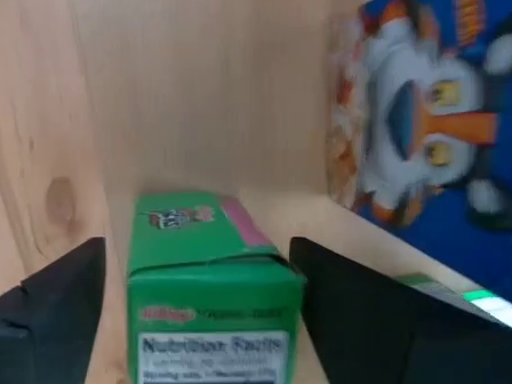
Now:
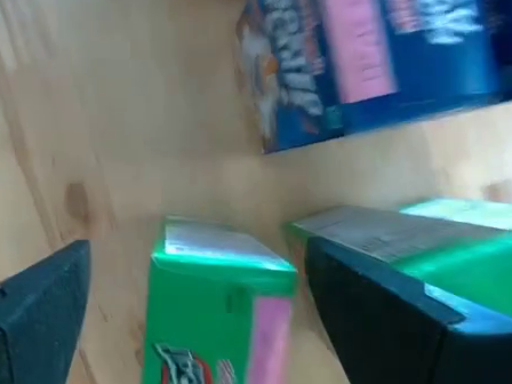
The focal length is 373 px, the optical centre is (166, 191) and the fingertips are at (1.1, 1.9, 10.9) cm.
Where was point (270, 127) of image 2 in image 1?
[398, 203]
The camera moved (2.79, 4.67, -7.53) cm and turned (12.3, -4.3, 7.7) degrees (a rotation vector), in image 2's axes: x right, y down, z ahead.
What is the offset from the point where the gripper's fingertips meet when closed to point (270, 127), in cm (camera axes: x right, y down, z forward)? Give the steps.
Match in image 1: (398, 203)
Lens distortion: small
Corrected for the turn = (398, 203) rotated by (-12.3, 4.3, -7.7) degrees = (450, 251)
Disparity in x = 450 - 270 = 180 px
Pixels from centre = 450 - 166 = 284 px
Depth = (focal length · move right - pixels from centre · move ahead) / disparity = (373 · 2.79 - 284 · (-7.53)) / 180 = (1040.67 - (-2138.52)) / 180 = 3179.19 / 180 = 17.7 cm
Right of the camera = (x - centre x) · depth / focal length = (270 - 166) · 17.7 / 373 = 4.9 cm
Down from the camera = (y - centre y) · depth / focal length = (127 - 191) · 17.7 / 373 = -3.0 cm
Offset = (right, down, depth) - fingertips = (4.9, -3.0, 17.7) - (1.1, 1.9, 10.9) = (3.8, -4.9, 6.8) cm
Is that point where the fingertips would close? no
